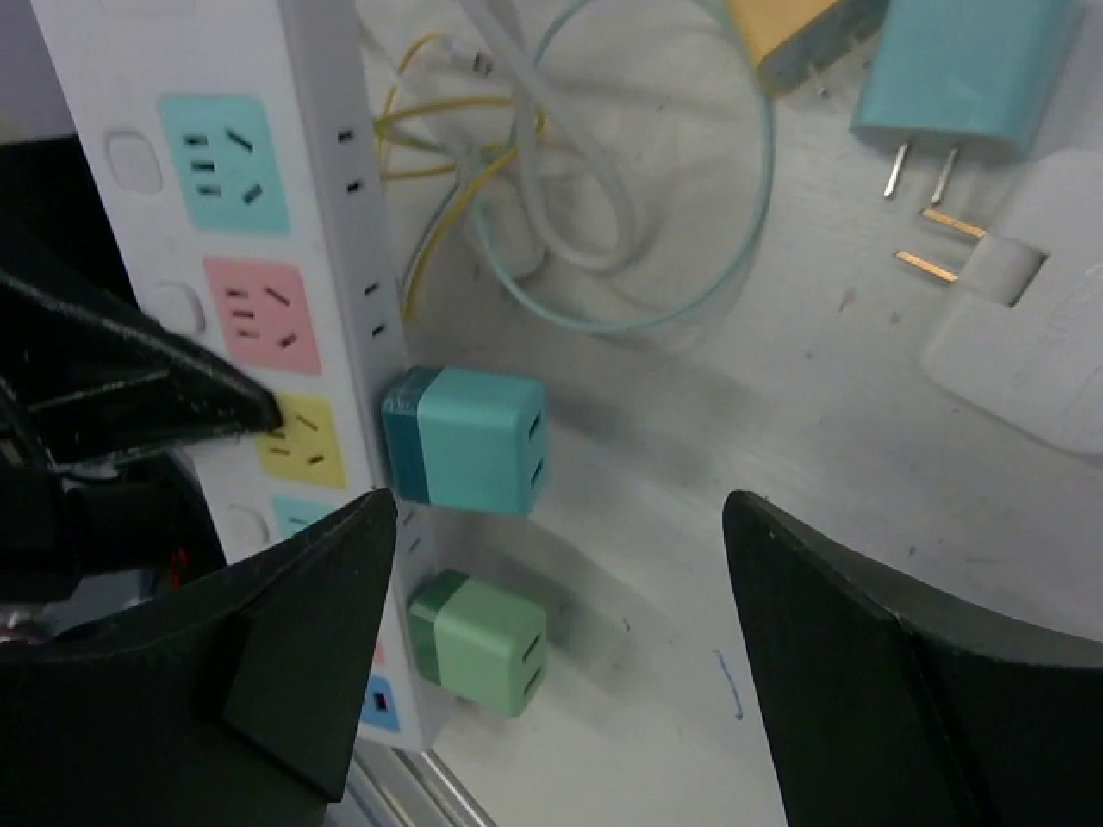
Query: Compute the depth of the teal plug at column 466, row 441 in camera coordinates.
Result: 19.3 cm.
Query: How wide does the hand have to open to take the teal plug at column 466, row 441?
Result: Maybe 4.9 cm.
